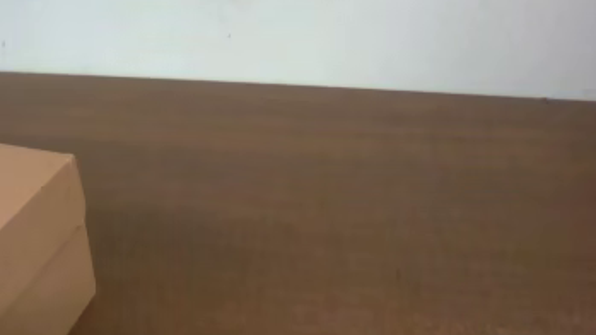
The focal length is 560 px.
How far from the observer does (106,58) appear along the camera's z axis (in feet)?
2.008

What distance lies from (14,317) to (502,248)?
1.041 feet

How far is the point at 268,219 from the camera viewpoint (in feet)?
1.344

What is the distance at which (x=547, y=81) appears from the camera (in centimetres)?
62.5

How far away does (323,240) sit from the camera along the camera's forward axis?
1.299 ft

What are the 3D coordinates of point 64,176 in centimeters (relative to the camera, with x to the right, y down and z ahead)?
(-11.8, 0.4, 26.6)

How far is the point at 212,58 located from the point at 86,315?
0.367 meters

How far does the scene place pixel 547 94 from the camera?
0.633 m

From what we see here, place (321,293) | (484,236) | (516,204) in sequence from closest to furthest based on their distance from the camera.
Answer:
1. (321,293)
2. (484,236)
3. (516,204)

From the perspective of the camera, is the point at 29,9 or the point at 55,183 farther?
the point at 29,9

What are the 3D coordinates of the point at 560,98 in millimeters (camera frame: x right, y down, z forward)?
(268, -71, 634)

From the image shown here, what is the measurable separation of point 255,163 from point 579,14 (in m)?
0.353

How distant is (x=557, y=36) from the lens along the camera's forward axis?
0.601m

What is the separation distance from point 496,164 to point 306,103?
0.190m

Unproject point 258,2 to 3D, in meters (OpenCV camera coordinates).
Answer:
(-0.043, -0.170, 0.581)

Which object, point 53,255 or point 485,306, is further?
point 485,306

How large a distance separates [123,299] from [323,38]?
373 millimetres

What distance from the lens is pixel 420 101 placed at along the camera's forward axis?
0.610 m

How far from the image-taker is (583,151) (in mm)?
539

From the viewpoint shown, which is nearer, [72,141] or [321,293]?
[321,293]

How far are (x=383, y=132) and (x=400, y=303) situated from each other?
22.5 centimetres

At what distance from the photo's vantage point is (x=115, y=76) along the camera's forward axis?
61.7 centimetres

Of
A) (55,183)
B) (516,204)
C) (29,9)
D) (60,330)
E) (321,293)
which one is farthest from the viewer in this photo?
(29,9)
